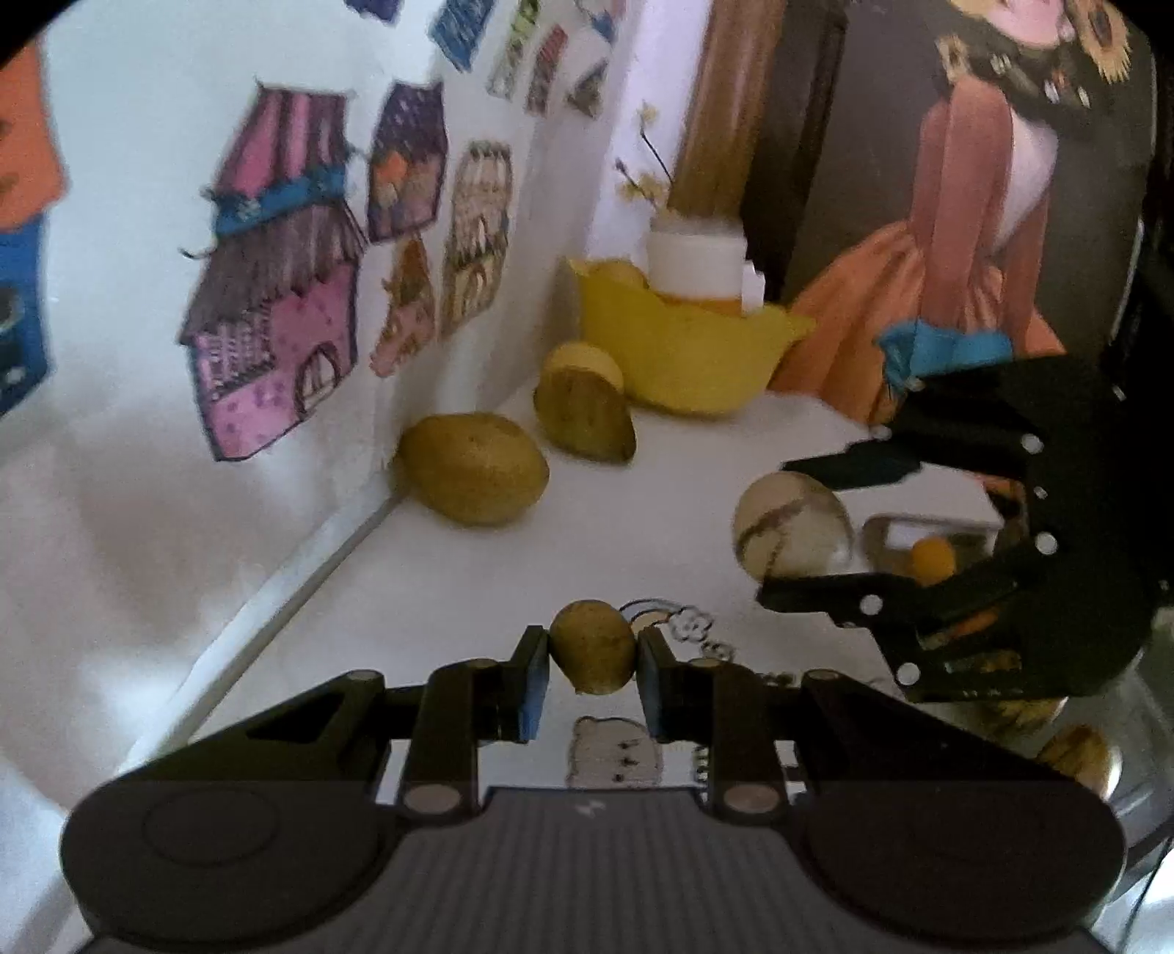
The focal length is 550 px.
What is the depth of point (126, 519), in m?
0.097
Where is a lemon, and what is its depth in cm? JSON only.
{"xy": [584, 363], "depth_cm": 37.6}
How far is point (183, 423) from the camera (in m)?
0.112
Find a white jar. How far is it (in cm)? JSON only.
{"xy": [694, 255], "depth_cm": 38.7}
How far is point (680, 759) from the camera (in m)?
0.180
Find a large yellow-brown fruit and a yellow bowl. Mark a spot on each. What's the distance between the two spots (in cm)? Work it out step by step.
Large yellow-brown fruit: at (474, 466), depth ~ 24.3 cm
Yellow bowl: at (681, 353), depth ~ 39.1 cm
Difference across the image ~ 15.4 cm
Depth difference = 39.1 - 24.3 = 14.8 cm
Straight-line distance = sqrt(difference across the image**2 + depth difference**2) = sqrt(15.4**2 + 14.8**2) = 21.4 cm
